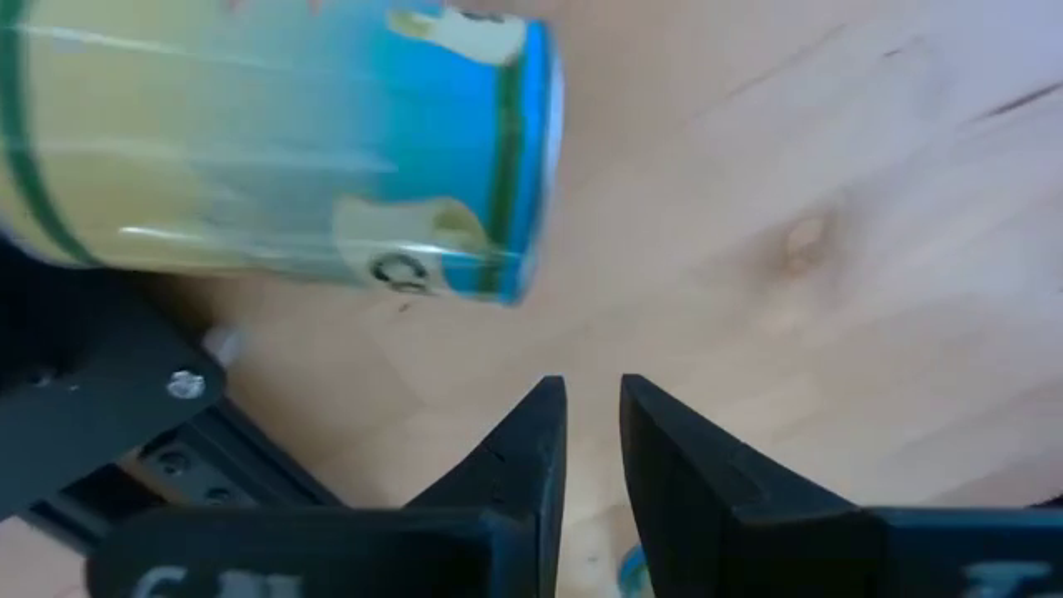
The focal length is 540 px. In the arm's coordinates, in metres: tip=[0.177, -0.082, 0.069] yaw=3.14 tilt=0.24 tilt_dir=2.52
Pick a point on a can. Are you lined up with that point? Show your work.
Can: at (296, 138)
Where the gripper would land: (519, 249)
Offset right in the image ≈ -0.051 m
Offset up in the image ≈ 0.049 m
Image right, in the arm's axes = (cos(yaw), sin(yaw)) = (cos(3.14), sin(3.14)) = (-1.000, 0.002)
Image up, in the arm's axes = (-sin(yaw), cos(yaw)) = (-0.002, -1.000)
Move = offset right × image right + offset up × image up = -0.051 × (-1.000, 0.002) + 0.049 × (-0.002, -1.000) = (0.051, -0.049) m
Goal = tip + move = (0.177, -0.082) + (0.051, -0.049) = (0.228, -0.131) m
Distance to move = √(0.051² + (-0.049)²) = 0.071 m
Lined up (within 0.02 m)? 0.071 ≥ 0.02, so no
